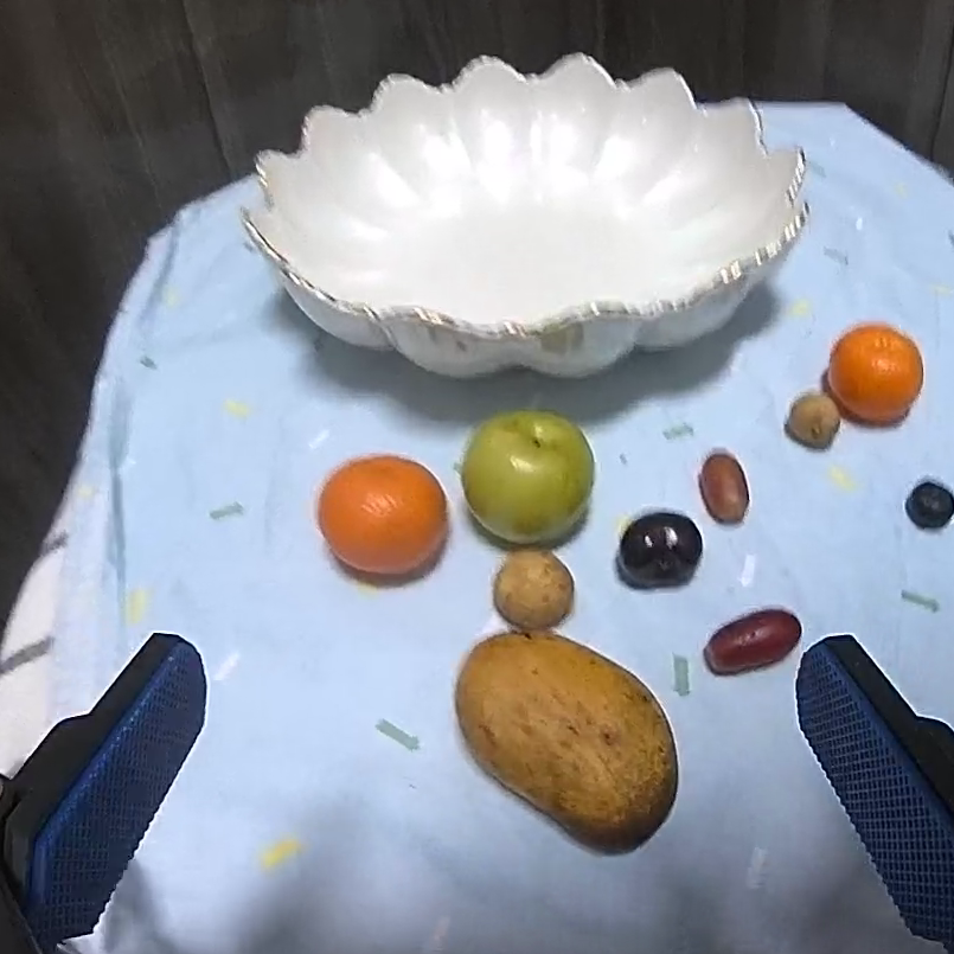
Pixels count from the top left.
To bring the dark plum to the light blue cloth at x=508, y=909, is the motion to the right or to the left in the image?
[A] left
[B] right
A

With the mango as the fixed target, is the green apple moved down or up in the image?
[A] down
[B] up
A

The white scalloped bowl at x=526, y=222 is where the dark berry needs to go. Does it have to move closer to the camera or farther from the camera?
[A] farther
[B] closer
A

